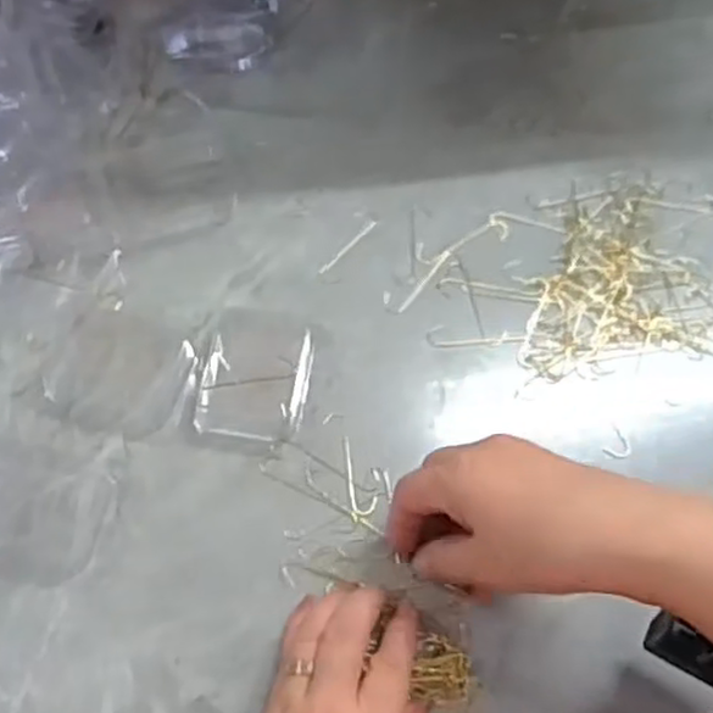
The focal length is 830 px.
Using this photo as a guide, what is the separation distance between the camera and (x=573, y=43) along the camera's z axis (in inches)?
25.25

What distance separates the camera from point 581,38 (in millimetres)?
642

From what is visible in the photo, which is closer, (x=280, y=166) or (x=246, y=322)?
(x=246, y=322)

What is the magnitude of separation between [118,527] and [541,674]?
22.8 cm

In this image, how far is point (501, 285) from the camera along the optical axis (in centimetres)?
53.5

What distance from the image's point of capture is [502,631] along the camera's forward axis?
0.41m

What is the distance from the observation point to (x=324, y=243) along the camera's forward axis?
53.7cm

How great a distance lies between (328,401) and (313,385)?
1.4 centimetres

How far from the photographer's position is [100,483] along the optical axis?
43.7 cm

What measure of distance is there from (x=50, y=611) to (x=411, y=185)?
352 millimetres

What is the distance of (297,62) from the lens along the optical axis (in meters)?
0.62

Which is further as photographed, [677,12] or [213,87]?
[677,12]

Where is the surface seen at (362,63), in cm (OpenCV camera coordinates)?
(0.2, -20.5, 62.7)

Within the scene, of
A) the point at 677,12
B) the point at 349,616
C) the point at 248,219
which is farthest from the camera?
the point at 677,12

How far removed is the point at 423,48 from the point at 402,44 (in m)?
0.01

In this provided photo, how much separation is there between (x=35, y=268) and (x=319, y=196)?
7.33 inches

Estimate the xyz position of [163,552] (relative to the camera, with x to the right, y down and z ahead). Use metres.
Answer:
(-0.101, 0.102, 0.419)

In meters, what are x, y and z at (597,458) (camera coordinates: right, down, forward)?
(0.133, 0.059, 0.477)

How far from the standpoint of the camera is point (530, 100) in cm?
61.9

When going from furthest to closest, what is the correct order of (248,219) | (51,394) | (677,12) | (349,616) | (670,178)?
(677,12)
(670,178)
(248,219)
(51,394)
(349,616)

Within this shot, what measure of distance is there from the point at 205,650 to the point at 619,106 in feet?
1.52

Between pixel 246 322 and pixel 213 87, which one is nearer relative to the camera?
pixel 246 322

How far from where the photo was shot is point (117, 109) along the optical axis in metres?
0.59
